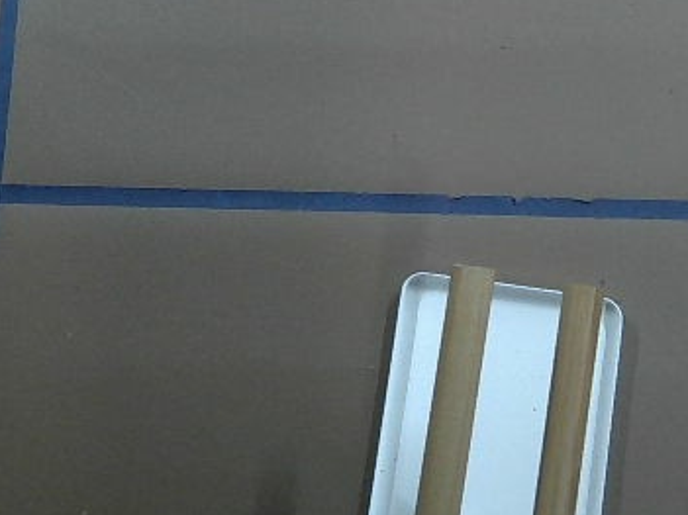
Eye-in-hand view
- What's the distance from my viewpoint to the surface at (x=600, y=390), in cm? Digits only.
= 42.8
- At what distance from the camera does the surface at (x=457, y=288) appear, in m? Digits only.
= 0.310
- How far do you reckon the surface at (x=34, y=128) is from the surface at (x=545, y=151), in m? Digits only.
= 0.262
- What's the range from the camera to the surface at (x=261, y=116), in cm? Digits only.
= 46.8
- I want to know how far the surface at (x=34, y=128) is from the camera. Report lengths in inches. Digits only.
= 19.1
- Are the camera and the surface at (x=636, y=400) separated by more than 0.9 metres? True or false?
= false
